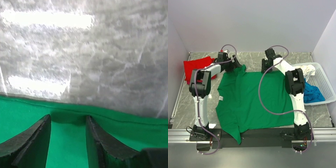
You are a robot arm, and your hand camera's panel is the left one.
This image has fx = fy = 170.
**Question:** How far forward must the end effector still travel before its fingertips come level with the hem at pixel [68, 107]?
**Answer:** approximately 0.008 m

